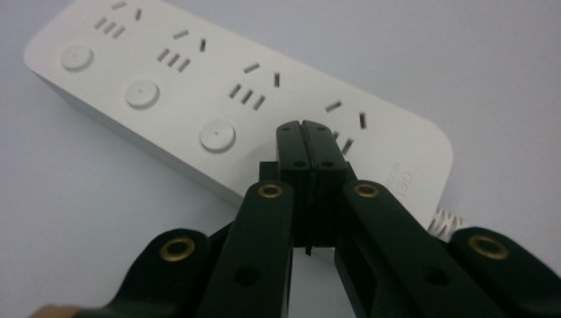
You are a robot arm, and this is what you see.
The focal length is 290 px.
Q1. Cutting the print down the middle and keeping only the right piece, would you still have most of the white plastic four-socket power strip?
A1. no

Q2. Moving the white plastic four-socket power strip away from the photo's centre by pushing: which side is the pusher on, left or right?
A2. right

